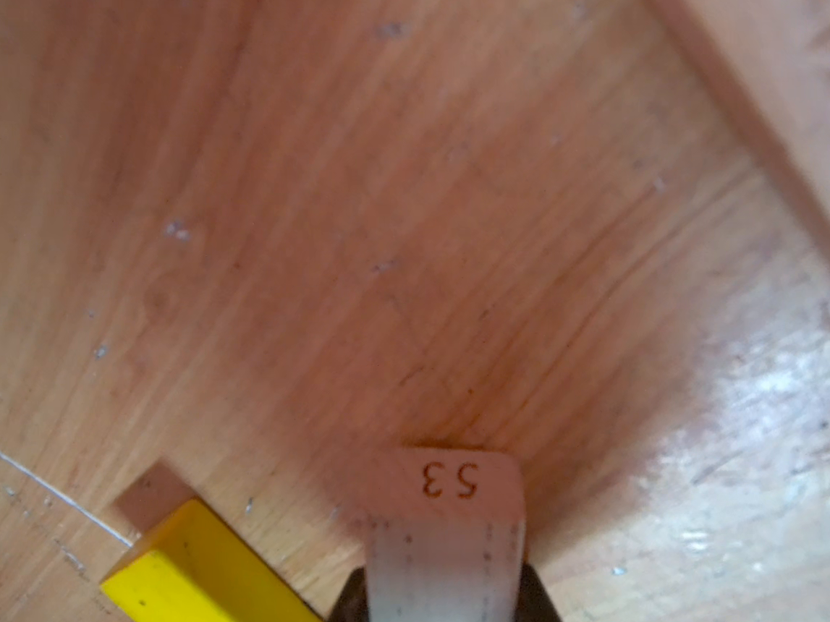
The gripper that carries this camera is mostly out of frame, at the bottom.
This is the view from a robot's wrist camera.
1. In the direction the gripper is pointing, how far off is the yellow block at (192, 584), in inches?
The approach depth from the fingertips to the yellow block at (192, 584) is about 0.2 inches.
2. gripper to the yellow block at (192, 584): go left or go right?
The yellow block at (192, 584) lies to the gripper's left.
